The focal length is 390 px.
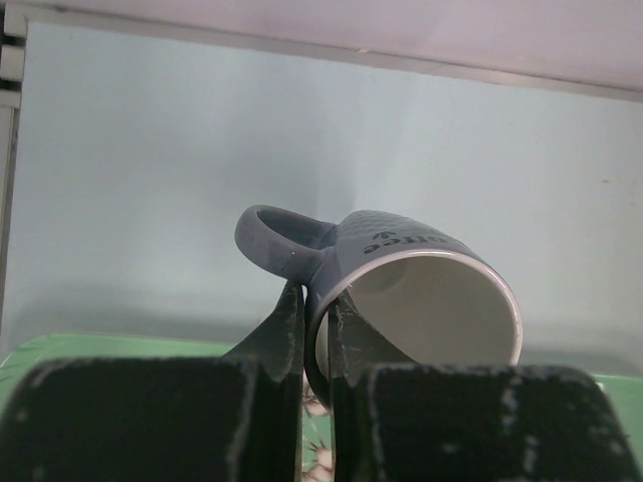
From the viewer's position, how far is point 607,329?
262 mm

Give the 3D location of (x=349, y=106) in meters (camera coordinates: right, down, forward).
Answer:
(0.015, -0.087, 0.249)

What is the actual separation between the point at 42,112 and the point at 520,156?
306 mm

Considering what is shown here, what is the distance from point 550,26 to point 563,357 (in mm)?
207

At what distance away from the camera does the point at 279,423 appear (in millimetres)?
51

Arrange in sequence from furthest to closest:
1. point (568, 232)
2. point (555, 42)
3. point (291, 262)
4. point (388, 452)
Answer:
point (568, 232) > point (555, 42) > point (291, 262) > point (388, 452)

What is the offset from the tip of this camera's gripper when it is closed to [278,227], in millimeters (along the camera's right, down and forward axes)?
(-16, -24, 4)

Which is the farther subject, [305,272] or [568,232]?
[568,232]

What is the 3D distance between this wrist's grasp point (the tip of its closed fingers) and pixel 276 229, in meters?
0.029

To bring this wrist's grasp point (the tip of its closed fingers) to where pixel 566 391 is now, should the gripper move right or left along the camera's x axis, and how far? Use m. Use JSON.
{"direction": "right", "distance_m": 0.023}

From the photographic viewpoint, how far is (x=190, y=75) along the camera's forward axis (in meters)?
0.245

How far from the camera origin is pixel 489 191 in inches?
10.06

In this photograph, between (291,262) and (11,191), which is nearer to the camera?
(291,262)

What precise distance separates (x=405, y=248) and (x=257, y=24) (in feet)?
0.628

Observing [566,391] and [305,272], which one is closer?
[566,391]

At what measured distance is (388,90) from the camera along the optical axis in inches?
9.84

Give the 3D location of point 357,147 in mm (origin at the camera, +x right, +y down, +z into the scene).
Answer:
(21, -62, 251)

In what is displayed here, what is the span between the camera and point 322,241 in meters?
0.160

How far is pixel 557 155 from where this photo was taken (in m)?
0.256

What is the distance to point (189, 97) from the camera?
0.246 metres

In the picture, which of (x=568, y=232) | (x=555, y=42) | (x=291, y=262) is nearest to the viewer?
(x=291, y=262)

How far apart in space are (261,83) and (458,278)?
17.7 cm

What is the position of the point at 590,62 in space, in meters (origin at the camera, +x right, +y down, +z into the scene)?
(0.163, -0.111, 0.239)

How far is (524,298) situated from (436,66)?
16.3 cm

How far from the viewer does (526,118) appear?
0.254m

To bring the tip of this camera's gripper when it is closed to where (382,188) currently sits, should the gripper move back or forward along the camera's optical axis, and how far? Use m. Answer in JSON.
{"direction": "forward", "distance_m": 0.103}

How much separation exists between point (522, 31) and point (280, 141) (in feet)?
0.518
